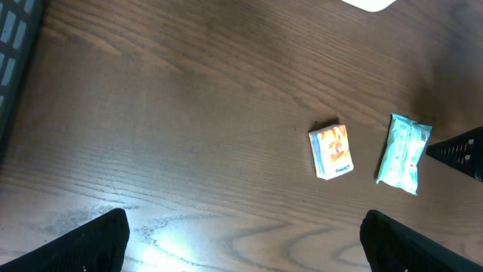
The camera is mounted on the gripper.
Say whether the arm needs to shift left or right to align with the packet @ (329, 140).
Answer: right
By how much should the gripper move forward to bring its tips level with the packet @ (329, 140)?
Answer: 25.2 cm
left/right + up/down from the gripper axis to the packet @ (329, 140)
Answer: right by 12.7 cm / down by 9.3 cm
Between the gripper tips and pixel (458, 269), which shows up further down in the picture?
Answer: pixel (458, 269)
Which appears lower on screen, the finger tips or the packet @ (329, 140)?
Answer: the finger tips
